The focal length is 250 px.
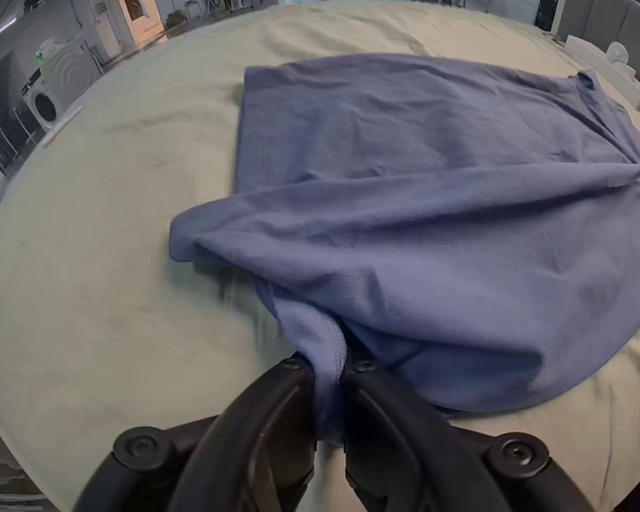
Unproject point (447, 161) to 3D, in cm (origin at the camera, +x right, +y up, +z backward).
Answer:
(8.1, 6.0, -14.1)

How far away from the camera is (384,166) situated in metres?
0.145

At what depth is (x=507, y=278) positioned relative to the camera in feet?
0.334

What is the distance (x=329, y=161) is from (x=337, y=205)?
0.037 m

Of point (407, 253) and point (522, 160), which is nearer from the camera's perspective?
point (407, 253)

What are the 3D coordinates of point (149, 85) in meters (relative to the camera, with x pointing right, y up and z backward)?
(-0.301, 0.281, -0.306)

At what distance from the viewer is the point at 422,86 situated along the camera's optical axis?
179 millimetres

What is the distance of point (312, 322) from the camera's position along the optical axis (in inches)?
4.02

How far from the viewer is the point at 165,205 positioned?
6.15 inches

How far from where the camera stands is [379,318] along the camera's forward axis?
96 mm

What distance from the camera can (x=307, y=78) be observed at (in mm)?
197

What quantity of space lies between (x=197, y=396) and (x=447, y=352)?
4.46 inches

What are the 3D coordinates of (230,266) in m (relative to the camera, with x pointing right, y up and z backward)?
(-0.046, -0.006, -0.126)

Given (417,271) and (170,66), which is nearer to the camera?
(417,271)

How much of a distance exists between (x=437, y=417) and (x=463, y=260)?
0.078 metres

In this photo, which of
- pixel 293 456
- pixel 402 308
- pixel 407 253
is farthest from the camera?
pixel 407 253

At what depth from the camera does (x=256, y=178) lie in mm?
154

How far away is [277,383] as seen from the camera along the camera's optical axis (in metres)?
0.079

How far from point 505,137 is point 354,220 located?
0.149 meters

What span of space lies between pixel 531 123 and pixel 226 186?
0.268m

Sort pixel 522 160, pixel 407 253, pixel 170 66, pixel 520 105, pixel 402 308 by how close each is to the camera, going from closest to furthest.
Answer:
pixel 402 308, pixel 407 253, pixel 522 160, pixel 520 105, pixel 170 66

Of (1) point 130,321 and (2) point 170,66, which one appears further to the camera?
(2) point 170,66

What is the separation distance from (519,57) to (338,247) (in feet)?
1.624
